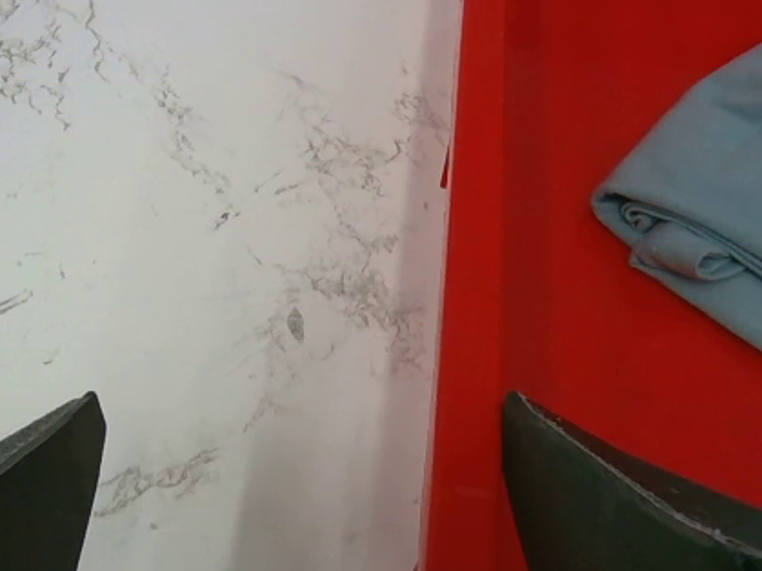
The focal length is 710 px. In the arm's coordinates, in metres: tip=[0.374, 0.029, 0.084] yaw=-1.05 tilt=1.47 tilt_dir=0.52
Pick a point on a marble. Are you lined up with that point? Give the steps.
Marble: pixel (75, 137)
Spot straight below the gripper: (292, 533)
Gap right in the picture ≈ -0.092 m
Gap up in the picture ≈ 0.163 m
Picture right, in the arm's axes = (cos(yaw), sin(yaw)) = (cos(-1.05), sin(-1.05)) = (0.498, -0.867)
Picture up, in the arm's axes = (-sin(yaw), cos(yaw)) = (0.867, 0.498)
Move = gap right × picture right + gap up × picture up = -0.092 × (0.498, -0.867) + 0.163 × (0.867, 0.498) = (0.096, 0.161) m
Target = tip + move = (0.374, 0.029) + (0.096, 0.161) = (0.470, 0.190) m
Distance to move = √(0.096² + 0.161²) = 0.187 m
Lined up (within 0.02 m)? 0.187 ≥ 0.02, so no
